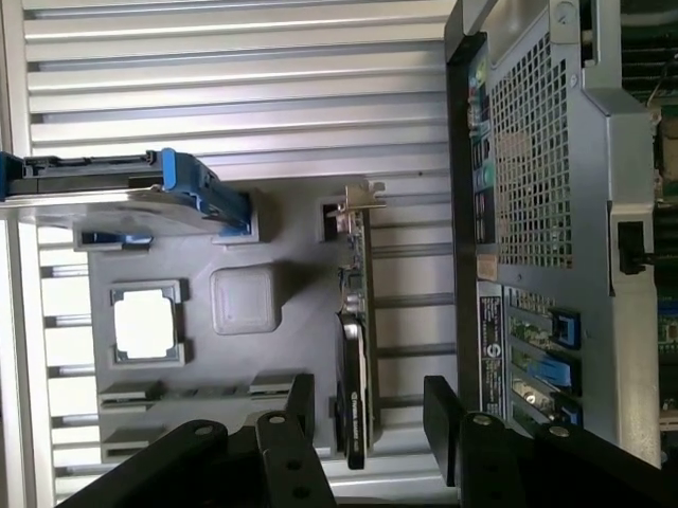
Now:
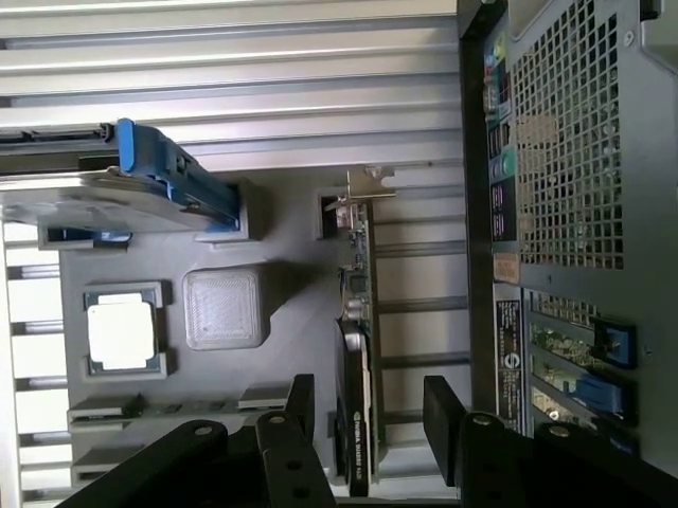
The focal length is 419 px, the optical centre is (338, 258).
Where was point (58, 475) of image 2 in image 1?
[87, 453]
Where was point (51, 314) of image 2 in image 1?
[80, 309]
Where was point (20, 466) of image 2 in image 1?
[52, 445]
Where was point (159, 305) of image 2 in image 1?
[178, 300]
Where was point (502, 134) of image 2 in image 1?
[483, 149]
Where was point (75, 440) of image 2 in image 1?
[103, 422]
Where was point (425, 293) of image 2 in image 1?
[416, 290]
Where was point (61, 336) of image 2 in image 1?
[90, 328]
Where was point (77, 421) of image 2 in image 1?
[106, 403]
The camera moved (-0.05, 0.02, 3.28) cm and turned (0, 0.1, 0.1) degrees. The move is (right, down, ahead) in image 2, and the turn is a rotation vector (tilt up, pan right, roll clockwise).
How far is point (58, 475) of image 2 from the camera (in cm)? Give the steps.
Match in image 1: (87, 453)
Lens distortion: small
With the camera's turn undone = (87, 453) rotated by (0, -0.1, -0.1) degrees = (86, 454)
Disparity in x = 86 - 58 = 28 px
Pixels from centre = 86 - 338 = -252 px
Depth = (focal length * move right - pixels from centre * move ahead) / disparity = (419 * (-0.05) - (-252) * 3.28) / 28 = (-20.95 - (-826.56)) / 28 = 805.61 / 28 = 28.8 cm
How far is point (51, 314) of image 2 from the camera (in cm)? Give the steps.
Match in image 1: (80, 309)
Lens distortion: small
With the camera's turn undone = (80, 309) rotated by (0, -0.1, -0.1) degrees = (79, 310)
Disparity in x = 79 - 51 = 28 px
Pixels from centre = 79 - 338 = -259 px
Depth = (focal length * move right - pixels from centre * move ahead) / disparity = (419 * (-0.05) - (-259) * 3.28) / 28 = (-20.95 - (-849.52)) / 28 = 828.57 / 28 = 29.6 cm
